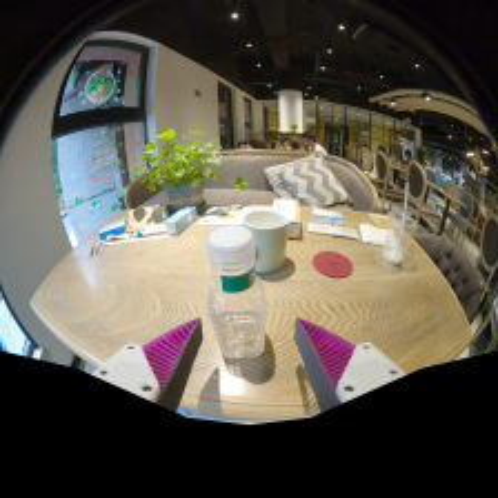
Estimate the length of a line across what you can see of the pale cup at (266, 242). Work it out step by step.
Actual span ≈ 12.2 cm
Edges: (266, 210), (266, 272)
Span in pixels = 272 − 210 = 62 px
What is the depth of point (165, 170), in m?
0.522
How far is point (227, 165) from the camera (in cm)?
148.6
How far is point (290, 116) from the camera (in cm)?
413.8
